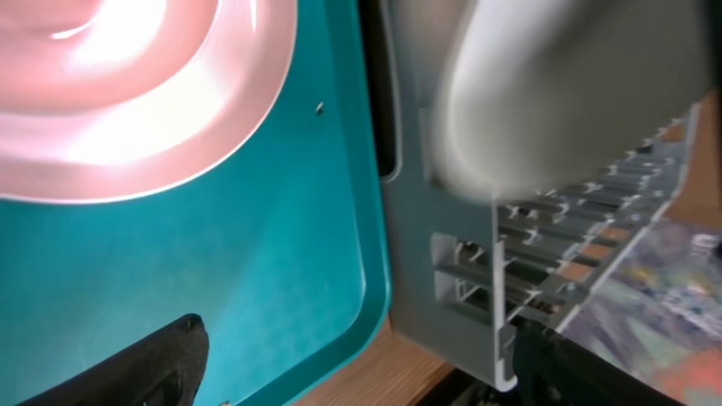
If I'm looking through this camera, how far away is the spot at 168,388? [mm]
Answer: approximately 80 millimeters
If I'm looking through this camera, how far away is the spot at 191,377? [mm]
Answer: approximately 87 millimeters
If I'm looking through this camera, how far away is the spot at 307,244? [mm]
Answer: approximately 254 millimeters
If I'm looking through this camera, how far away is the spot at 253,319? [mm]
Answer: approximately 238 millimeters
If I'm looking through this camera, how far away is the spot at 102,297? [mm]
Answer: approximately 181 millimeters
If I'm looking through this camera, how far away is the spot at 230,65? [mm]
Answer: approximately 188 millimeters
